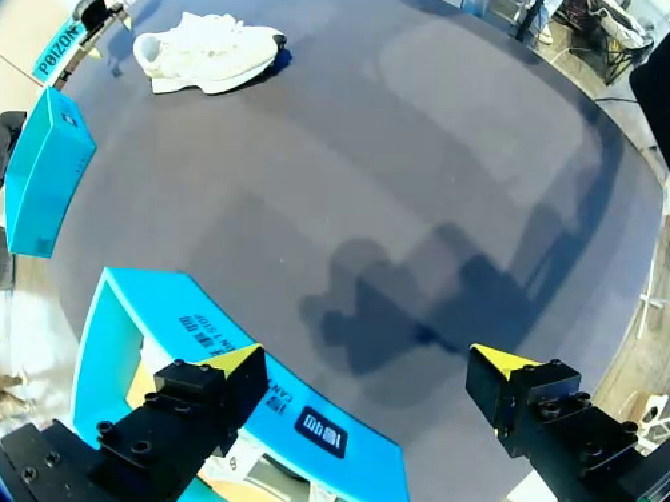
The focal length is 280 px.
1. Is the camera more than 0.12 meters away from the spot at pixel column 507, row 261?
Yes
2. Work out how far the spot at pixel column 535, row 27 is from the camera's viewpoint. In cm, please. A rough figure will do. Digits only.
96
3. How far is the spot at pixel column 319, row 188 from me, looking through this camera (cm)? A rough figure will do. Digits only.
34
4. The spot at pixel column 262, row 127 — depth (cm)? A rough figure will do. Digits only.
36
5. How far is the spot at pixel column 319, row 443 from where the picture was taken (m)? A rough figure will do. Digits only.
0.22
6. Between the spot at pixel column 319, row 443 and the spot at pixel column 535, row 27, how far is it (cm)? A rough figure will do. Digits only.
209
